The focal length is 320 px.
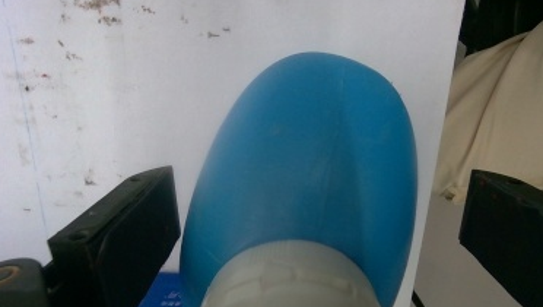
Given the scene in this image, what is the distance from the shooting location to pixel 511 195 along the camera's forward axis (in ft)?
0.24

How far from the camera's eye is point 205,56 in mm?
227

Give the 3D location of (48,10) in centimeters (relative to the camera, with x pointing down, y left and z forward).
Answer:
(-9.6, 15.0, 22.2)

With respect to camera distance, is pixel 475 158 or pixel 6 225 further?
pixel 475 158

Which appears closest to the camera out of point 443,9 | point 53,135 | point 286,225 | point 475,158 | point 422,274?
point 286,225

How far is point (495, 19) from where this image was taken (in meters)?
0.41

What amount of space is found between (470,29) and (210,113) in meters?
0.41

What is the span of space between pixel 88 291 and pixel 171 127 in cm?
18.5

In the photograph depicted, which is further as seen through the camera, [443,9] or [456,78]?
[456,78]

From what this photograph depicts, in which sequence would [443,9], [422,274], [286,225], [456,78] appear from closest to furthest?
1. [286,225]
2. [443,9]
3. [456,78]
4. [422,274]

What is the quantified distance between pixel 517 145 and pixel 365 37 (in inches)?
9.52

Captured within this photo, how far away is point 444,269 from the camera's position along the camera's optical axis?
3.247ft

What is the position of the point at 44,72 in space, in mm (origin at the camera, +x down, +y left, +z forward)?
(-57, 160, 231)

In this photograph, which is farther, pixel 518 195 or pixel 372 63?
pixel 372 63

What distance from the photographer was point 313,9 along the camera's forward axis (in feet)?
0.72

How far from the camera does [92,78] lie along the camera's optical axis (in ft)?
0.76

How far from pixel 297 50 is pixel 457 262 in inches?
41.17

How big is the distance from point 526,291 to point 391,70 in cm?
18.1

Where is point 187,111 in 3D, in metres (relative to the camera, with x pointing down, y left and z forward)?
(-0.030, 0.061, 0.235)

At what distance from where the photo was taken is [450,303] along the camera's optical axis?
102.1cm

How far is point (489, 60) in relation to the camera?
0.38 m

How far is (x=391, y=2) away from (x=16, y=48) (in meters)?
0.26

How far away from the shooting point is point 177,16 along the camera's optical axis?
22.2cm
